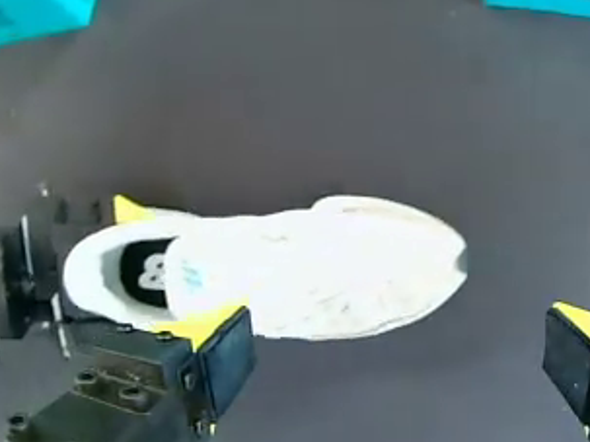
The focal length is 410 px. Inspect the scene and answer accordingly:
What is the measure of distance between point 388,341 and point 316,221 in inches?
5.66

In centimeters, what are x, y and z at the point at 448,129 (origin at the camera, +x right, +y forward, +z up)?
(12.9, 32.3, 7.7)

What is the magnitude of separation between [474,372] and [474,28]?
317mm

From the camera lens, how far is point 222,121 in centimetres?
34.9

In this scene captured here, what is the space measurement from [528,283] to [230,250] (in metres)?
0.253

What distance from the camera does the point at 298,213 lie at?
0.863 feet

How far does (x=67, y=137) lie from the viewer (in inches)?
14.69

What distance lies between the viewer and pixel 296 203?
0.342 meters

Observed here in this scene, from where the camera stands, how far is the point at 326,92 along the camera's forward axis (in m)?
0.336

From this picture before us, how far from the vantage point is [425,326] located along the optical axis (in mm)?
331

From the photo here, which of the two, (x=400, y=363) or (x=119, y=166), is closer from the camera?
(x=400, y=363)

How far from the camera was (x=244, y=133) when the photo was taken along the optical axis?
1.139ft

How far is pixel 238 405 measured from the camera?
14.06 inches

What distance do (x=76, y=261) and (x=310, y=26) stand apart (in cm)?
27.2

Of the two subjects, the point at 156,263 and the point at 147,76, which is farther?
the point at 147,76

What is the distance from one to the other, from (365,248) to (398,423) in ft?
0.634

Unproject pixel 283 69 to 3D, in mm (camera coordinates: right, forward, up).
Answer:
(-14, 341, 130)

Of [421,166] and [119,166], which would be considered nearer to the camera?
[421,166]

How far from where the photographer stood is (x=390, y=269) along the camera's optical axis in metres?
0.259

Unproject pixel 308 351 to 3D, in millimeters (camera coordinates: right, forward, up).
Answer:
(8, 345, -113)
